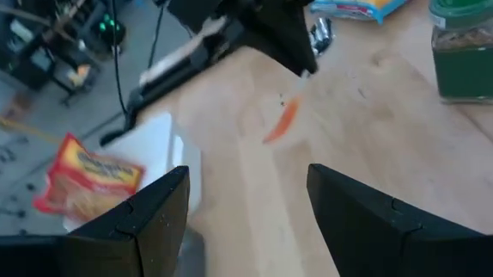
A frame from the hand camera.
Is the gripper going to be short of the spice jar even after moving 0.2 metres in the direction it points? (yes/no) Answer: No.
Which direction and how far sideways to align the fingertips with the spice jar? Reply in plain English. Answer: My estimate is 0.164 metres to the right.
